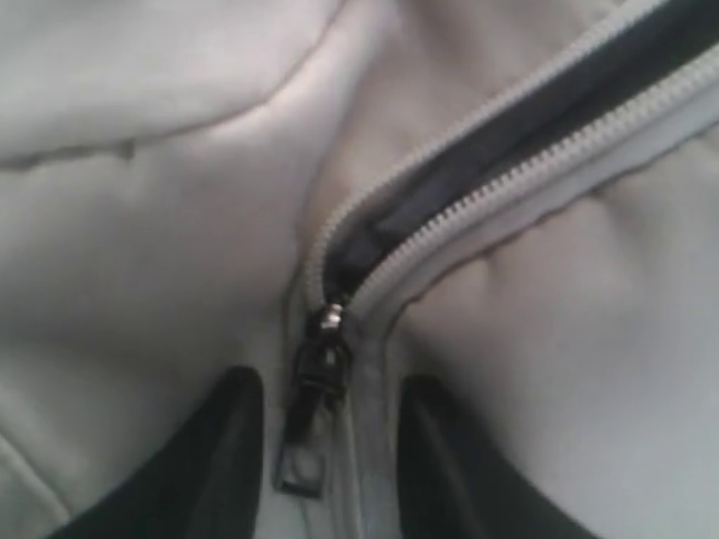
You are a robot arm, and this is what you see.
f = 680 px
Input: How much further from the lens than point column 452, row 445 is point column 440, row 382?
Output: 20 mm
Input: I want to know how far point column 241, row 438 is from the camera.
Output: 94 mm
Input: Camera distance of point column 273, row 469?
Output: 121 mm
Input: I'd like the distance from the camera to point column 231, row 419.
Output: 96 mm
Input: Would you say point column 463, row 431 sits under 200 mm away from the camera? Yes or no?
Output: yes
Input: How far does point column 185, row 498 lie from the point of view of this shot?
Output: 77 mm
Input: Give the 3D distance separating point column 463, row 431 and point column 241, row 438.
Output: 31 mm
